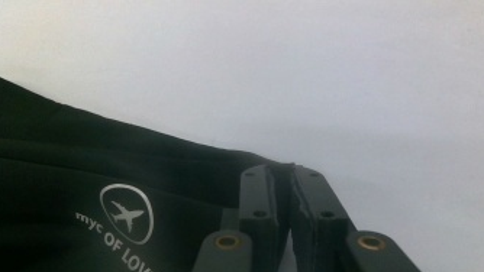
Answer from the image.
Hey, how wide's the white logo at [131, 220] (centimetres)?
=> 1.5 centimetres
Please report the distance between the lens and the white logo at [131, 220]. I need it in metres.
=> 0.113 metres
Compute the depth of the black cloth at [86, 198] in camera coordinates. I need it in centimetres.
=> 12.3 centimetres
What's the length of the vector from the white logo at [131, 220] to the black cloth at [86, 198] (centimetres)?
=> 2.4 centimetres
